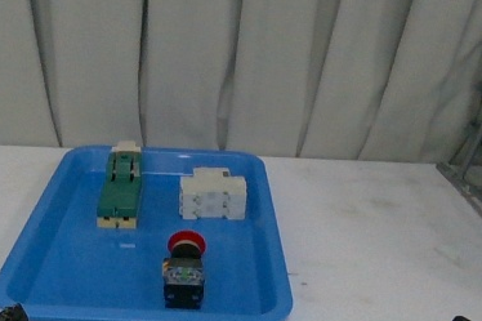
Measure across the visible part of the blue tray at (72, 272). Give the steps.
Real span ≈ 26.2 cm
Opposite edges: (22, 230), (280, 244)
Span in pixels = √((280 - 22)² + (244 - 230)²) = 258 px
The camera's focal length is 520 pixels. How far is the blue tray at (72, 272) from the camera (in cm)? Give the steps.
Depth = focal length · real span / span in pixels = 520 · 26.2 / 258 = 52.8 cm
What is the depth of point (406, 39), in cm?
64.1
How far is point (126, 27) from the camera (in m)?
0.640
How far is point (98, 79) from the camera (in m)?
0.682
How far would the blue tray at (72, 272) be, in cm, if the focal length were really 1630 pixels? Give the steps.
Depth = focal length · real span / span in pixels = 1630 · 26.2 / 258 = 165.5 cm
